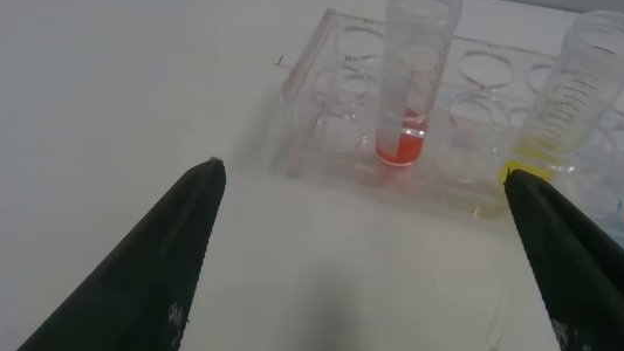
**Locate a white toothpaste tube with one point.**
This image doesn't seem to have a white toothpaste tube in it.

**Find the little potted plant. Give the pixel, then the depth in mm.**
This image doesn't seem to have a little potted plant in it.

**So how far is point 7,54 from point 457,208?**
400 mm

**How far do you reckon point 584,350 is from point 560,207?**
34 mm

